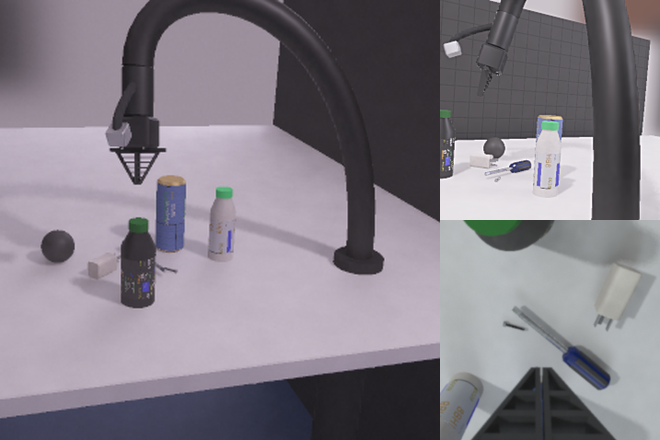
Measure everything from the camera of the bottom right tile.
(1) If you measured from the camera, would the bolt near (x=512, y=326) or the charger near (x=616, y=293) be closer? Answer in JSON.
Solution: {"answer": "charger"}
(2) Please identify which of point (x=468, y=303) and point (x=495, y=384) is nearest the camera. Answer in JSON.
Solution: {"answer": "point (x=468, y=303)"}
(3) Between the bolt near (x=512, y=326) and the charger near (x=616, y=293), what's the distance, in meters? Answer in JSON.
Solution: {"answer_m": 0.116}
